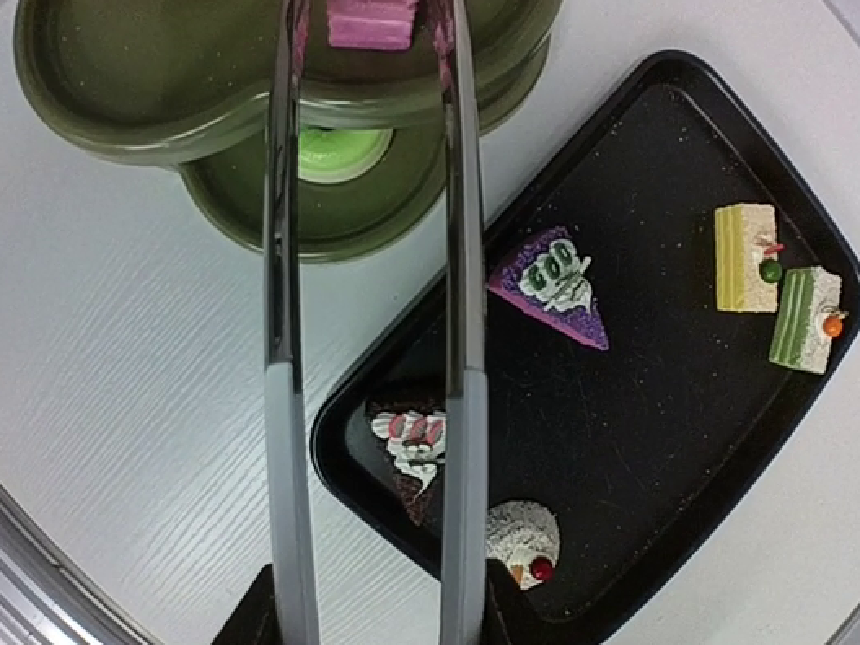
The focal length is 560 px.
- Looking from the camera, where would a wedge on the green cake @ (x=334, y=152) stop it from drifting sideways into the green slice @ (x=807, y=315), right or left?
- Right.
- In the camera view, is neither 'the gripper is right of the green slice @ (x=807, y=315)' nor 'the green slice @ (x=807, y=315) is left of the gripper' false?
- No.
- If you cut the picture in two and binned the half with the yellow slice @ (x=746, y=254), which half, right or left, did you bin?
- Right.
- If a robot asked for the rightmost of the green cake @ (x=334, y=152) and the purple wedge @ (x=554, y=279) picked the green cake @ (x=334, y=152), did it make a mistake?
- Yes.
